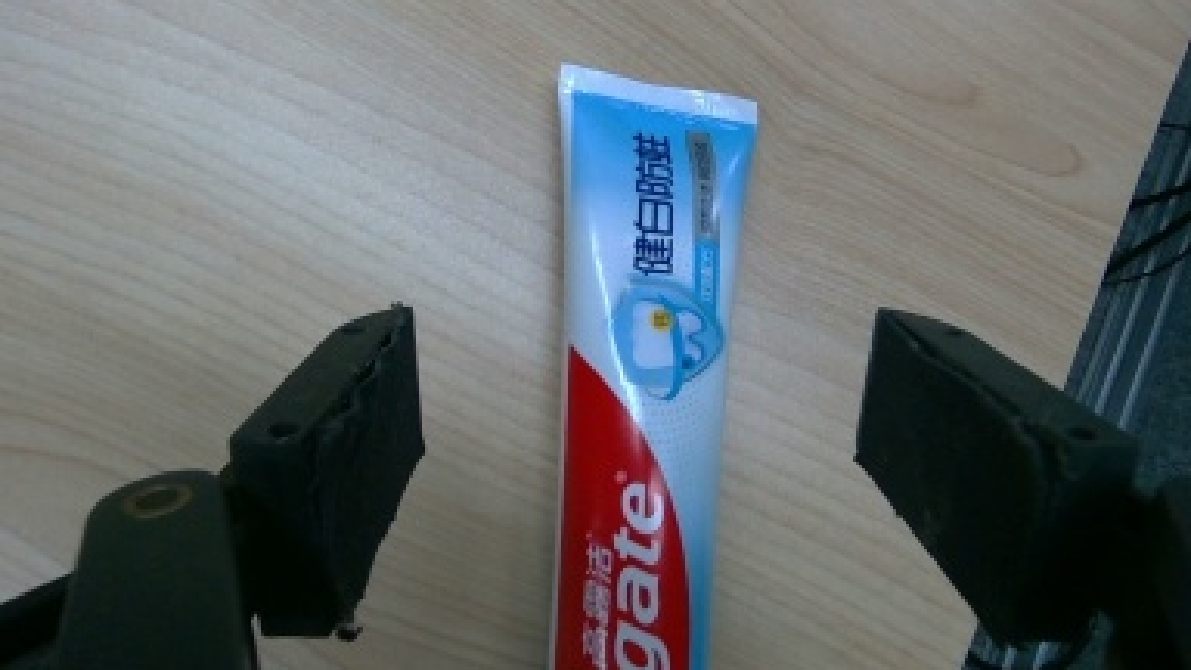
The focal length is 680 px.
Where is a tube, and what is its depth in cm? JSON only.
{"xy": [655, 274], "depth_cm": 16.8}
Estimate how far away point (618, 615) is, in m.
0.16
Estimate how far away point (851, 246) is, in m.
0.20
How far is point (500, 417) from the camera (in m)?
0.18
